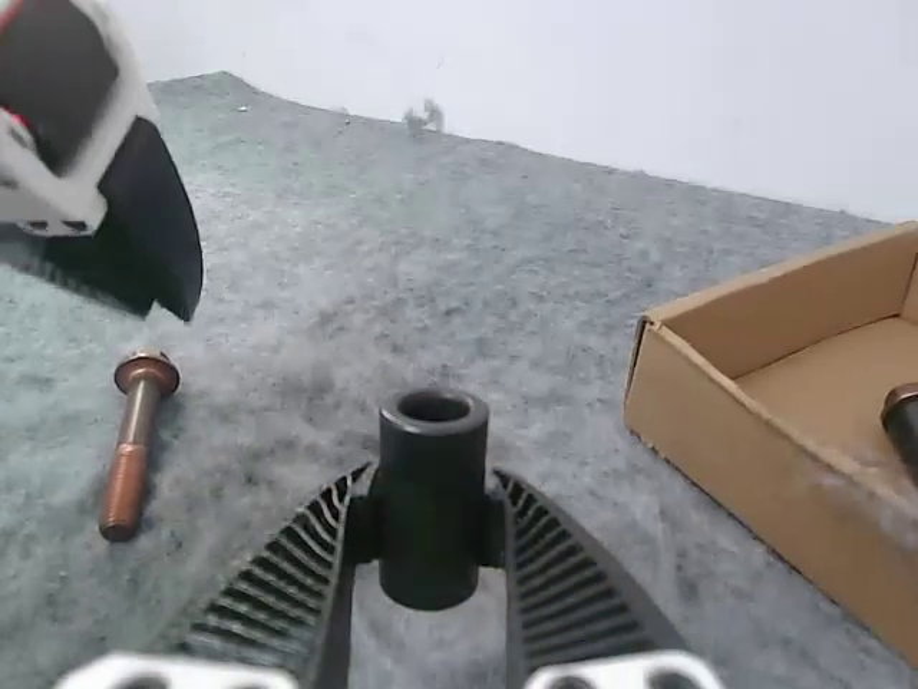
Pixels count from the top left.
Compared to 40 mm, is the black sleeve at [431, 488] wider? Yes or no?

no

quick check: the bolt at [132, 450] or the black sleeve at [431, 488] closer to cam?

the black sleeve

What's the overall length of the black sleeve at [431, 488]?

0.040 m

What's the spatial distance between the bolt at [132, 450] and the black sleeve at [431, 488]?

0.124 m

